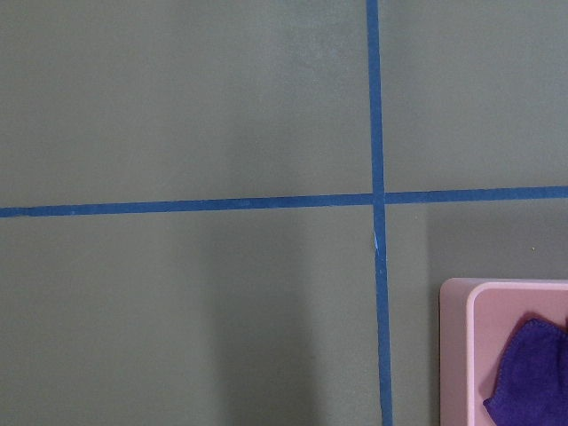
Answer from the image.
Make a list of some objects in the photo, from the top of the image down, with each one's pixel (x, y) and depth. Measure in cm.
- pink plastic bin: [479, 317]; 34.8 cm
- dark purple cloth: [532, 390]; 33.5 cm

